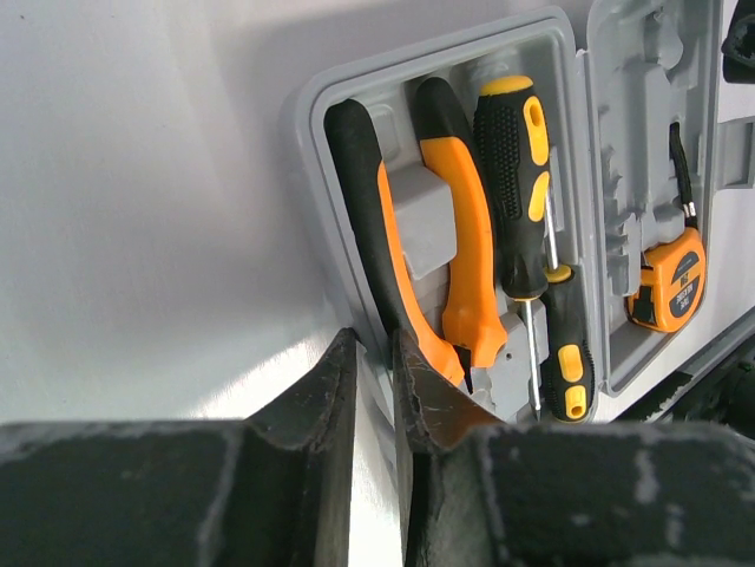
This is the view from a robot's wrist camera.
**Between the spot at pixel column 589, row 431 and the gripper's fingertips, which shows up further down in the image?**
In the image, the spot at pixel column 589, row 431 appears further down.

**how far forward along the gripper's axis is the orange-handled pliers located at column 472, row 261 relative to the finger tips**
29 millimeters forward.

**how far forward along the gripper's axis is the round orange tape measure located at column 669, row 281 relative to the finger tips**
83 millimeters forward.

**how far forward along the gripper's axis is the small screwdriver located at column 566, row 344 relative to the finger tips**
32 millimeters forward.

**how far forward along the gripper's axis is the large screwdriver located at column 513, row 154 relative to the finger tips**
49 millimeters forward.

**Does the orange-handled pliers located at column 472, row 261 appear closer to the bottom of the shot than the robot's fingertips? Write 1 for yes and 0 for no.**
0.

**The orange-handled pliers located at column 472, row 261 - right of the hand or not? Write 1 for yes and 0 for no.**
1

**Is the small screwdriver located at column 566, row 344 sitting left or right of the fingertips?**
Should be right.

